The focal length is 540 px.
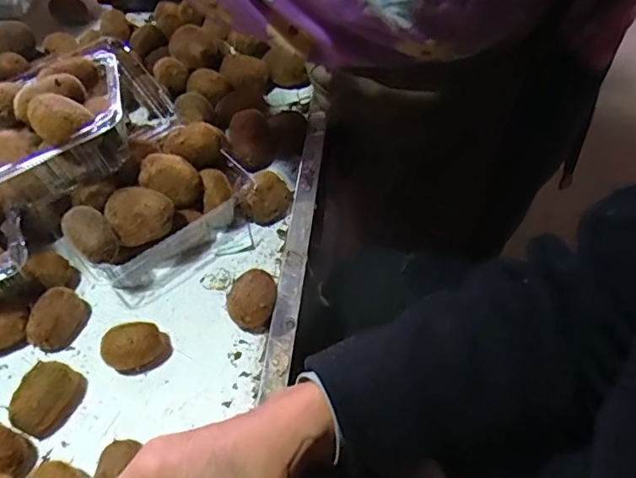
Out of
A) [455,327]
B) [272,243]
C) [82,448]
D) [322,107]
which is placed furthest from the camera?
[322,107]

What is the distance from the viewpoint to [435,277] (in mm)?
518

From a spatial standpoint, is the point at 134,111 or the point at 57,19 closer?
the point at 134,111

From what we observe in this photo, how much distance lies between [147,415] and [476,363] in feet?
0.840

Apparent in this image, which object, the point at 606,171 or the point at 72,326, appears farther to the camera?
the point at 606,171

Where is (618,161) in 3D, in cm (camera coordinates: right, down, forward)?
(101.4, -26.0, 181.8)

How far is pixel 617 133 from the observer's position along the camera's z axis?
1758 mm

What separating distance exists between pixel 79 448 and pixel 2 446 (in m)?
0.051

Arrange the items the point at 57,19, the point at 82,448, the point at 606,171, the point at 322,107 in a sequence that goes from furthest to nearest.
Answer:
the point at 606,171 > the point at 57,19 > the point at 322,107 > the point at 82,448

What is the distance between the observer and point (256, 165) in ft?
1.895

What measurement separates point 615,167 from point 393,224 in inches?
60.88

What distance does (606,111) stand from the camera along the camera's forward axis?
1720 mm

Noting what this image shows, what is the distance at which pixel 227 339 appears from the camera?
465 mm

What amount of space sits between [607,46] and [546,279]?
0.958ft

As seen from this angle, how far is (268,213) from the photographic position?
527mm

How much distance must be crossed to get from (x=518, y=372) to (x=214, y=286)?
27.8 centimetres

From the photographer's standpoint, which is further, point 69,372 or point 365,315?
point 365,315

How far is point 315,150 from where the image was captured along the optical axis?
1.866 ft

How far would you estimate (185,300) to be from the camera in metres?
0.486

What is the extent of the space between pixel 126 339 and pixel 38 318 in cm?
8.2

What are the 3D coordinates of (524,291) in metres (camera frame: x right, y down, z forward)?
(0.133, 0.034, 0.347)

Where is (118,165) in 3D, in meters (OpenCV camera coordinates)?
(-0.172, -0.064, 0.464)

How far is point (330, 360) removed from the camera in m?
0.330
